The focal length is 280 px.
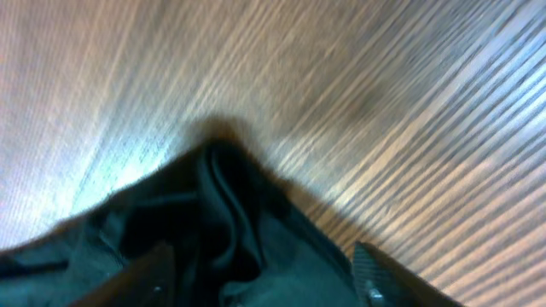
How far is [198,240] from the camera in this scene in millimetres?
148

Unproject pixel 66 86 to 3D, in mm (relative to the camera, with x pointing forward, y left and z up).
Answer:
(139, 103, 34)

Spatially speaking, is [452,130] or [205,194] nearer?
[452,130]

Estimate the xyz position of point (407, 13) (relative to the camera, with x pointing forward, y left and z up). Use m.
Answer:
(0.100, -0.050, 0.051)

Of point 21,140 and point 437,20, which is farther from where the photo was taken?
point 21,140

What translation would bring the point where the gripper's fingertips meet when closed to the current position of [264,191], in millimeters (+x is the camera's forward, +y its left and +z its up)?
(40, 3, 16)

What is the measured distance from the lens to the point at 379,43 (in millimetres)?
106

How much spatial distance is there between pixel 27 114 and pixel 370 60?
17.8 cm

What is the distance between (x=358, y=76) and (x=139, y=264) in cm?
10.0

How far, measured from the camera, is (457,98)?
10.8cm

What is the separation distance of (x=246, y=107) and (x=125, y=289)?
0.277ft

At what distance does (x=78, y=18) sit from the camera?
0.408 feet

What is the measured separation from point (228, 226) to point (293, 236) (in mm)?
34

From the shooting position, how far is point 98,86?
5.33 inches

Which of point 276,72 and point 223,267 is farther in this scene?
point 223,267

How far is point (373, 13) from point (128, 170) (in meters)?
0.14

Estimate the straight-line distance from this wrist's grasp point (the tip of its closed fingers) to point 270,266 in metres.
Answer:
0.06

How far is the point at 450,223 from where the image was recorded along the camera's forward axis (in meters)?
0.13

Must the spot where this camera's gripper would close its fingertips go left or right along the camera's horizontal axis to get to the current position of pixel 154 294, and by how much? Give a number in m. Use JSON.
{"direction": "left", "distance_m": 0.032}

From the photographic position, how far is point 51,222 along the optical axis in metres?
0.18

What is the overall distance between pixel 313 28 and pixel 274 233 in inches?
3.77

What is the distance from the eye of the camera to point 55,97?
0.468 ft

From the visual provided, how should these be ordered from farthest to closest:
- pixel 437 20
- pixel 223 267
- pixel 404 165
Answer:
1. pixel 223 267
2. pixel 404 165
3. pixel 437 20

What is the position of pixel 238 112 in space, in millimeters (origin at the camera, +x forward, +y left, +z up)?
(127, 15, 19)

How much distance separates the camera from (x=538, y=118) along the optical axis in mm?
105

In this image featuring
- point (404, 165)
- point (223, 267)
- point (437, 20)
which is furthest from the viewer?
point (223, 267)

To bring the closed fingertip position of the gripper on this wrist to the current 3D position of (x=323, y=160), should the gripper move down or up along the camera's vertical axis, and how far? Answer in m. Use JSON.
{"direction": "up", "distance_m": 0.031}
